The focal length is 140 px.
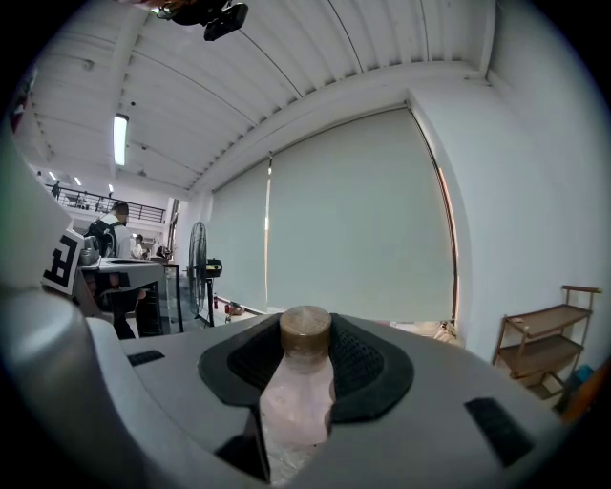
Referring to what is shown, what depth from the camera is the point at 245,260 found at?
1.807 meters

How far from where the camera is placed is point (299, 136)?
5.005ft

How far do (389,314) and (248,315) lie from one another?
162.2 cm

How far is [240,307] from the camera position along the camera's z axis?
1.818 m

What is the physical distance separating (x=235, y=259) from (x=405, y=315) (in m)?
2.078

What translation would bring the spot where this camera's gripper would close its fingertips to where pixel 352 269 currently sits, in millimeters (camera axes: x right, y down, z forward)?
(365, 161, 1009)

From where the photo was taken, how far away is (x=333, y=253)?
121.0 centimetres

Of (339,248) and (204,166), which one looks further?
(204,166)

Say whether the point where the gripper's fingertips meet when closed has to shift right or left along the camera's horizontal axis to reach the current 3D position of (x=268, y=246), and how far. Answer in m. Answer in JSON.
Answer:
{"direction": "left", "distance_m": 0.438}

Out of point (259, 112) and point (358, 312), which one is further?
point (259, 112)

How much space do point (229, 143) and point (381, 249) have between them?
254.7 cm

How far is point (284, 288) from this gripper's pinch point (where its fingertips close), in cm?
141.1

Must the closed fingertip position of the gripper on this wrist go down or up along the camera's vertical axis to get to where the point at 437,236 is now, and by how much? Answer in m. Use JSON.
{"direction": "up", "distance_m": 0.101}

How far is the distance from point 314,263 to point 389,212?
0.761 meters

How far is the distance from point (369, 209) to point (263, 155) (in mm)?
1672

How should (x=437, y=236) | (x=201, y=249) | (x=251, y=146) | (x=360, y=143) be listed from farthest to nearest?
(x=251, y=146) > (x=360, y=143) > (x=201, y=249) > (x=437, y=236)

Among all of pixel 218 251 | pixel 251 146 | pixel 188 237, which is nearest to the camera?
pixel 251 146

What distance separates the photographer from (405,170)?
0.967m

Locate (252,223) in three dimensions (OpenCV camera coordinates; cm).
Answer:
(-72.5, -26.3, 180.5)

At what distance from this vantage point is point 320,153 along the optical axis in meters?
1.383

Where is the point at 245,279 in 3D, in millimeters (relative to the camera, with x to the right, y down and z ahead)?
(-816, 477, 1778)

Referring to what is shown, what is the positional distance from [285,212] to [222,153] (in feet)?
5.840

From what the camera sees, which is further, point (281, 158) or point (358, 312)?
point (281, 158)

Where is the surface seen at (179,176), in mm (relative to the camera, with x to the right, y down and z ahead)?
(-2756, -1442, 2331)

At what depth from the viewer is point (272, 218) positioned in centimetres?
161.6

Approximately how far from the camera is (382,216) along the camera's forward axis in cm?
104.1

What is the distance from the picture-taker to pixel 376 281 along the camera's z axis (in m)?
1.015
